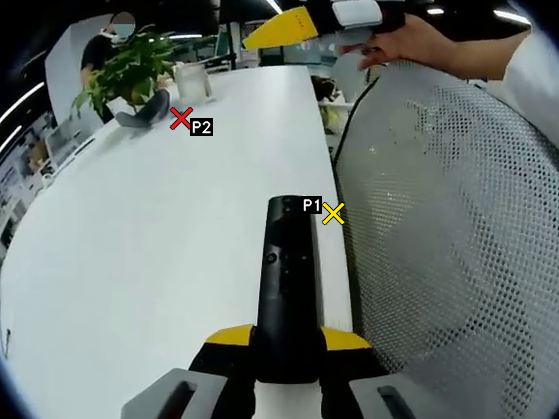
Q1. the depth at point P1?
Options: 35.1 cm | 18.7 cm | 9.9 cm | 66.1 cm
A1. 18.7 cm

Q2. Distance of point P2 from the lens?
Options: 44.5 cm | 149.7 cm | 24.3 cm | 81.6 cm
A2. 44.5 cm

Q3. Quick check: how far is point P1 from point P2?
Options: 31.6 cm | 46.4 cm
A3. 46.4 cm

